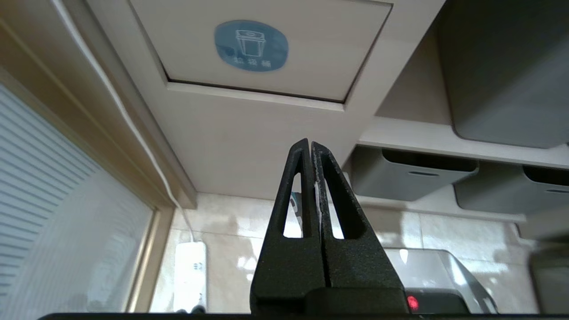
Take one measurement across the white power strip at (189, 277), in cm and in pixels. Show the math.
True span ~ 9.0 cm
Opposite edges: (174, 277), (206, 277)
Span in the image = 206 - 174 = 32 px
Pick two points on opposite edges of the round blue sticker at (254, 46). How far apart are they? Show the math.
True span ~ 9.7 cm
Opposite edges: (214, 40), (287, 51)
Span in the image = sqrt((287 - 214)**2 + (51 - 40)**2) = 74 px
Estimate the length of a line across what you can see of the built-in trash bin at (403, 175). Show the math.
True span ~ 28.5 cm
Opposite edges: (352, 170), (455, 181)
Span in the image = sqrt((455 - 352)**2 + (181 - 170)**2) = 104 px
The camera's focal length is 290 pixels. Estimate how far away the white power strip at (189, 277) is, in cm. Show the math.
Depth = focal length * true span / span in the image = 290 * 9.0 / 32 = 81.6 cm
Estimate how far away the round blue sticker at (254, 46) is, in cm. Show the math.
Depth = focal length * true span / span in the image = 290 * 9.7 / 74 = 38.0 cm
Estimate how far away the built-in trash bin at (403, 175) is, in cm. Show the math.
Depth = focal length * true span / span in the image = 290 * 28.5 / 104 = 79.5 cm
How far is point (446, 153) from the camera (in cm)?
60.8
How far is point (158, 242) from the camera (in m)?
0.837
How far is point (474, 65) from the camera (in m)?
0.563
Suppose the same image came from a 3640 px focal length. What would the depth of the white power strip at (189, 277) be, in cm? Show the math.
Depth = focal length * true span / span in the image = 3640 * 9.0 / 32 = 1023.8 cm
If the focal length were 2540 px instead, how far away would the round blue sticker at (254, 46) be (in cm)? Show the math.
Depth = focal length * true span / span in the image = 2540 * 9.7 / 74 = 332.9 cm
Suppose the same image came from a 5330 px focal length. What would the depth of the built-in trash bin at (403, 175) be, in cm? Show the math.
Depth = focal length * true span / span in the image = 5330 * 28.5 / 104 = 1460.6 cm
